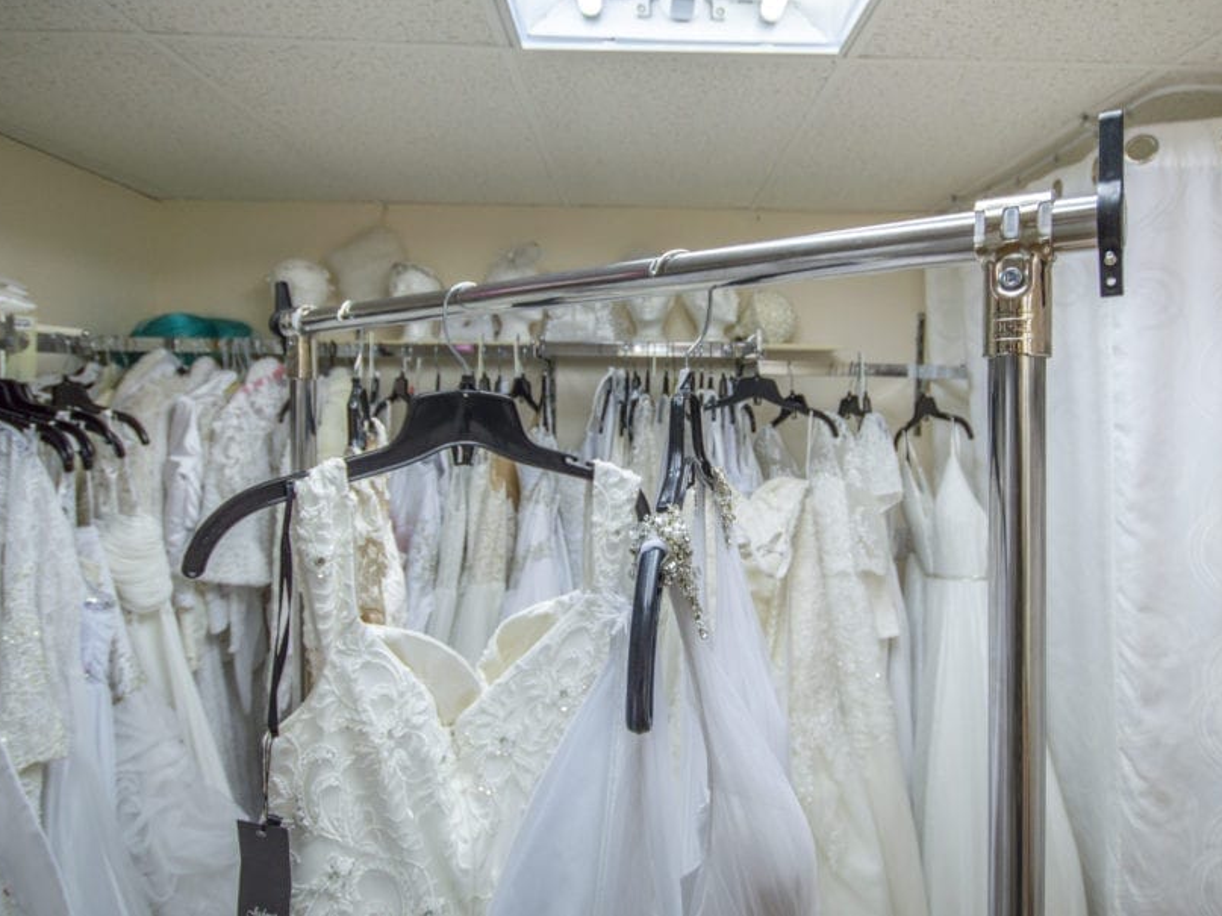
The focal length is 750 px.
Input: Estimate the real-world distance between the teal fabric item located at (190, 329) and the black plastic hanger located at (405, 450).
Output: 102.6cm
Input: How far is the black plastic hanger located at (405, 450) from me, looking through this camera?
Output: 82.1cm
Input: Is pixel (444, 750) or pixel (875, 483) the nearer one?
Output: Pixel (444, 750)
Input: What depth does the camera see the teal fabric item located at (190, 329) at?
Output: 154.3cm
Input: Work out how far pixel (623, 401) is from the camera's viewpoint.
Output: 146.6cm
